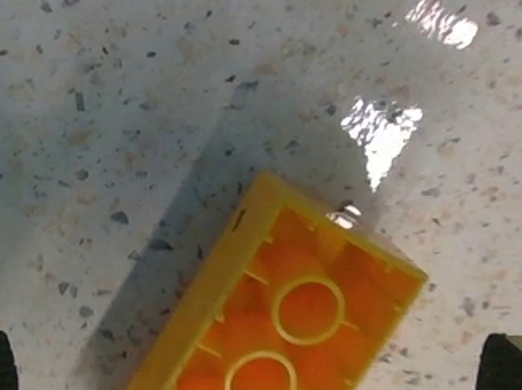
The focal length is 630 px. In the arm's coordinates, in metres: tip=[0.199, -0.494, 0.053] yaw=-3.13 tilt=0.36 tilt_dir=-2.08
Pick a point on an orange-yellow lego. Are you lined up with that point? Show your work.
Orange-yellow lego: at (264, 371)
Spot straight below the gripper: (229, 316)
Gap right in the picture ≈ 0.006 m
Gap up in the picture ≈ -0.011 m
Picture right, in the arm's axes = (cos(yaw), sin(yaw)) = (cos(-3.13), sin(-3.13)) = (-1.000, -0.012)
Picture up, in the arm's axes = (-sin(yaw), cos(yaw)) = (0.012, -1.000)
Move = gap right × picture right + gap up × picture up = 0.006 × (-1.000, -0.012) + (-0.011) × (0.012, -1.000) = (-0.006, 0.011) m
Goal = tip + move = (0.199, -0.494) + (-0.006, 0.011) = (0.193, -0.483) m
Length of the move = √((-0.006)² + 0.011²) = 0.013 m
Lined up (within 0.02 m)? 0.013 < 0.02, so yes
